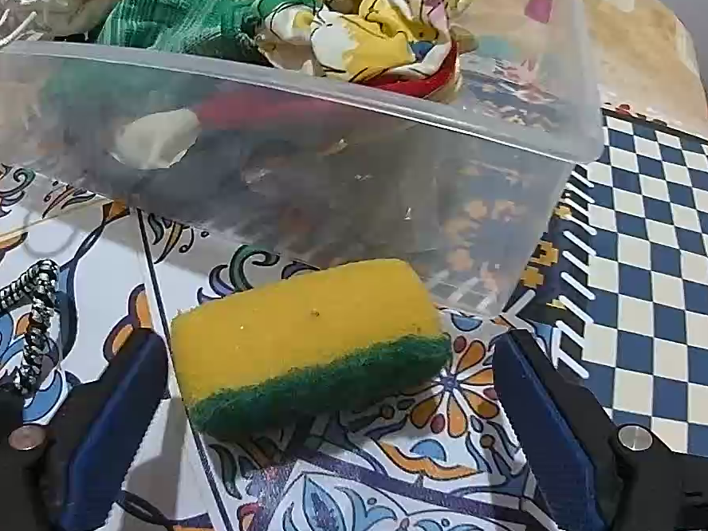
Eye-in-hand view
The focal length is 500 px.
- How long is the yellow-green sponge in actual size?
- 6.1 centimetres
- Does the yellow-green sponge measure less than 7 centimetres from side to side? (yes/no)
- yes
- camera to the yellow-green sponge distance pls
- 10.5 centimetres
